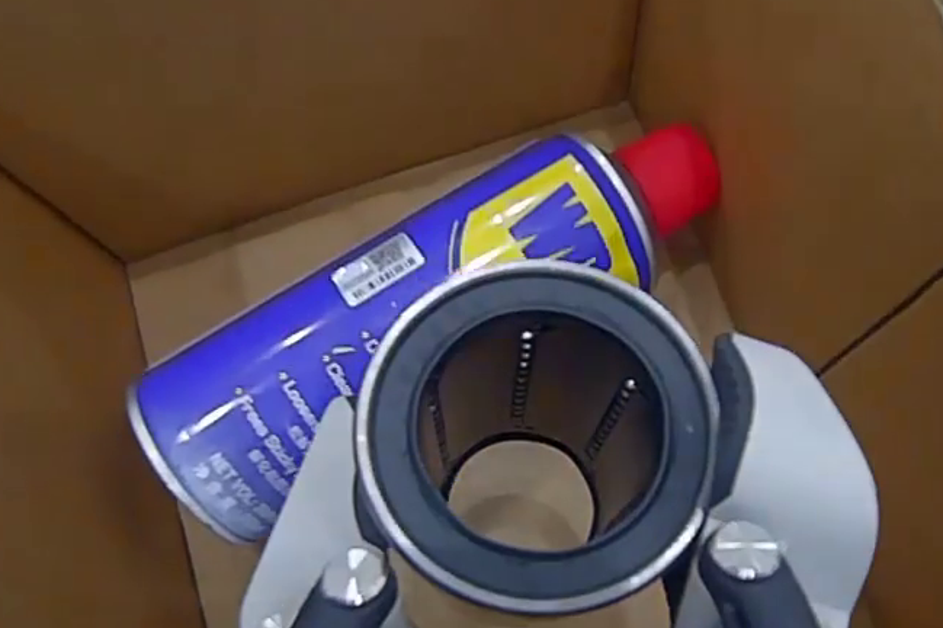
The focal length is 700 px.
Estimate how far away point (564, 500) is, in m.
0.247
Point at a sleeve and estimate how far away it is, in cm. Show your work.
Pixel: (398, 451)
Opposite edges: (356, 439), (717, 439)
Size in pixels = 717 − 356 = 361 px
True size ≈ 5.1 cm
Depth = focal length × true size / size in pixels = 700 × 5.1 / 361 = 9.9 cm
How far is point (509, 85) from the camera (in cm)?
26.1
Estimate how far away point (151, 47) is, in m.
0.193
